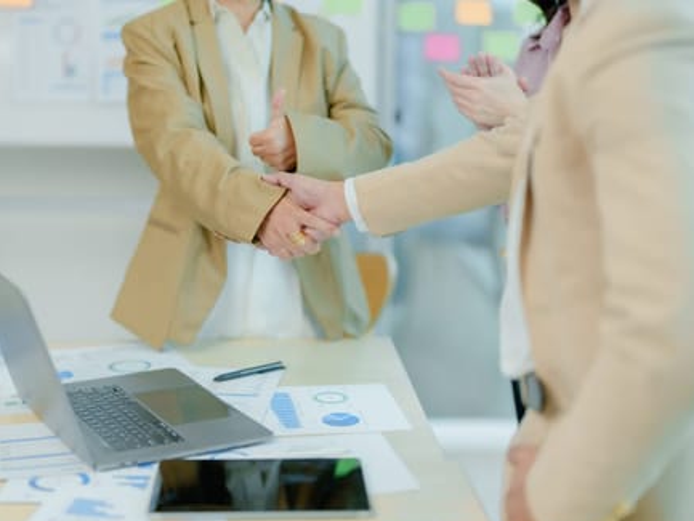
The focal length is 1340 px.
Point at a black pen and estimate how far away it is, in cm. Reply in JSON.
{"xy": [250, 371], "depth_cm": 185.9}
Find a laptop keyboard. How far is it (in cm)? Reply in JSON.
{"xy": [119, 419], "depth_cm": 159.1}
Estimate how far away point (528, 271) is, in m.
1.330
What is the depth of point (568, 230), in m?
1.275
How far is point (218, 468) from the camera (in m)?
1.445
